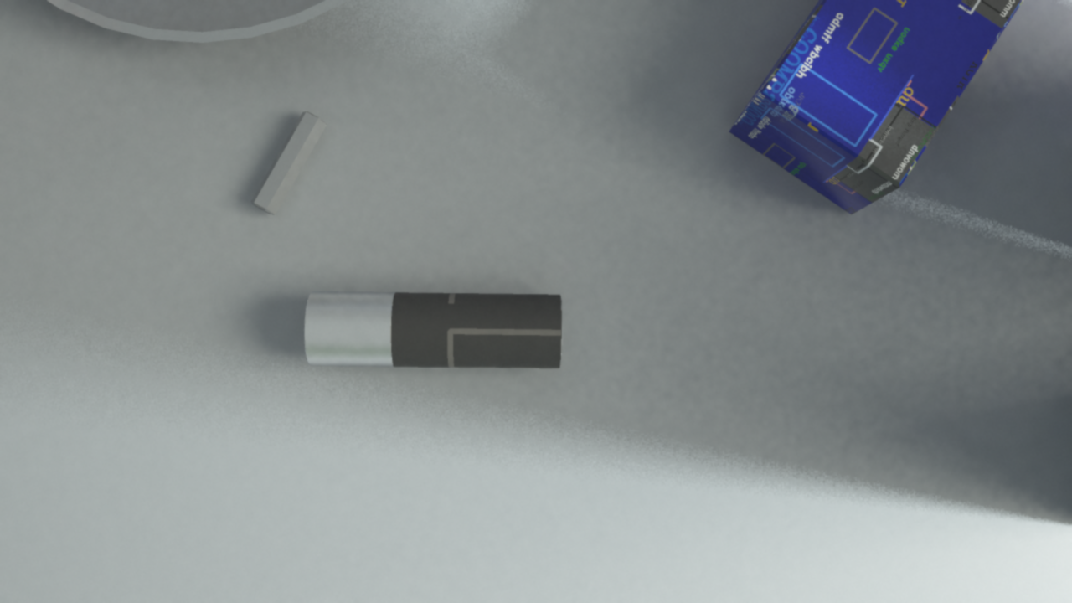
Range to the battery seen at (433, 330)? Use a full sentence. Answer: Relative to the camera, the battery seen at (433, 330) sits at a depth of 28.3 cm.
Need depth of the spot at pixel (411, 360) from the camera. Use a full sentence. Answer: Relative to the camera, the spot at pixel (411, 360) sits at a depth of 28.7 cm.
Estimate the camera's range to the spot at pixel (855, 134). Use a full sentence. Answer: The z-distance from the camera to the spot at pixel (855, 134) is 27.1 cm.
Looking at this photo, what's the depth of the spot at pixel (507, 337)? Use a full sentence. Answer: Looking through the camera, the spot at pixel (507, 337) is about 28.3 cm away.
